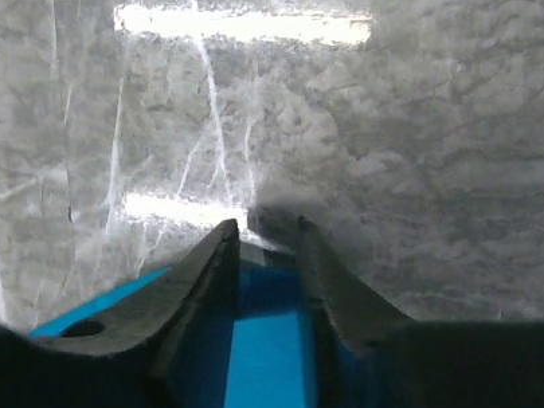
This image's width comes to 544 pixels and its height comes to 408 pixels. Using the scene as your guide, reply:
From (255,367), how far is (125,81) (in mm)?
98

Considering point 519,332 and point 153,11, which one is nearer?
point 519,332

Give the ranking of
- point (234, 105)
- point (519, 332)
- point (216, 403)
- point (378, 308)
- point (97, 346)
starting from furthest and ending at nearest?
point (234, 105)
point (216, 403)
point (378, 308)
point (97, 346)
point (519, 332)

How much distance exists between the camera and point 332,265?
10.7 centimetres

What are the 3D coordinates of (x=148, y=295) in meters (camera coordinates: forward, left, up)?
(0.092, 0.021, -0.016)

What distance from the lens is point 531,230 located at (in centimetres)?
13.2

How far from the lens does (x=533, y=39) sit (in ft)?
0.384

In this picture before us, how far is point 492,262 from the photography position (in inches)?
5.42

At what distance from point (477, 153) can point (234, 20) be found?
0.072 metres

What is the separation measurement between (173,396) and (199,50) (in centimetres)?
9.8

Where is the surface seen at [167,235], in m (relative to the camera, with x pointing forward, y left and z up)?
(0.169, 0.033, -0.010)

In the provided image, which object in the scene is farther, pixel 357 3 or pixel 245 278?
pixel 245 278

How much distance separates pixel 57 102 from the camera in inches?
6.54

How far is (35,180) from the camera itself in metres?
0.180

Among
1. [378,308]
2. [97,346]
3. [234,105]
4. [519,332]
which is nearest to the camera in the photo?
[519,332]

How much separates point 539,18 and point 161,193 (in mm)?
114

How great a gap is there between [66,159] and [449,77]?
0.121 meters

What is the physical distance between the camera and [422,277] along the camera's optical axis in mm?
145

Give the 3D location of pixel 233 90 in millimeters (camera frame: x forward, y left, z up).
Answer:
(146, 11, 32)

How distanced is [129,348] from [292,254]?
0.318ft

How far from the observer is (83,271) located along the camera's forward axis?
0.186 meters

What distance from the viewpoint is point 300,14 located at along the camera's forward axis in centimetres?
13.2
